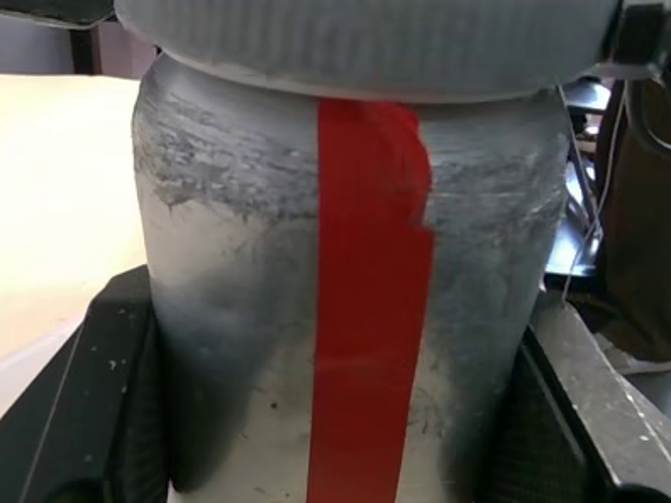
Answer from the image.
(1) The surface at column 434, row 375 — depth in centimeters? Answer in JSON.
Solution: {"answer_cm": 6.7}
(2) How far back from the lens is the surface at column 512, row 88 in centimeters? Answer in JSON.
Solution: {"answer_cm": 5.8}
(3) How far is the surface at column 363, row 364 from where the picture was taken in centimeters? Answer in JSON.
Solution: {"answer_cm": 6.4}
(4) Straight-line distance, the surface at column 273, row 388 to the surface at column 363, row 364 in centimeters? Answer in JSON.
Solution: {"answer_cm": 0.9}
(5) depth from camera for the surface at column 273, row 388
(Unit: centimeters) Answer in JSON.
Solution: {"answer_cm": 6.6}
